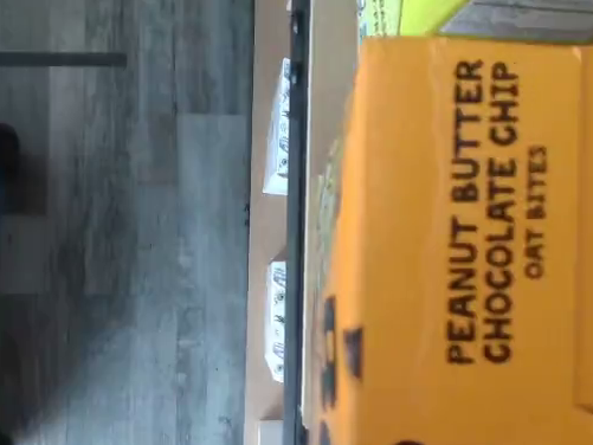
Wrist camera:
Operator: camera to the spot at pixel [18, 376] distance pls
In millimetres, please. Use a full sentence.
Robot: From the lens, the spot at pixel [18, 376] is about 932 millimetres away.
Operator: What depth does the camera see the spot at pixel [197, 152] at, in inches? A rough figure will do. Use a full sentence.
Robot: Measured from the camera, the spot at pixel [197, 152] is 39 inches away.
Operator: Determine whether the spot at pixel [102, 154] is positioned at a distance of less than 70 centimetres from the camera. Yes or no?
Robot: no
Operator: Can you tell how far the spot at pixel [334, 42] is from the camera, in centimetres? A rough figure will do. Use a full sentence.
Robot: The distance from the camera to the spot at pixel [334, 42] is 26 centimetres.
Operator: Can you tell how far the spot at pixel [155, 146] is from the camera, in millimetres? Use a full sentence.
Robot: Looking through the camera, the spot at pixel [155, 146] is about 974 millimetres away.
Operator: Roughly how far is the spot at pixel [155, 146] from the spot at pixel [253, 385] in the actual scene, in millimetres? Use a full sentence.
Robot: Measured point to point, the spot at pixel [155, 146] and the spot at pixel [253, 385] are 349 millimetres apart.
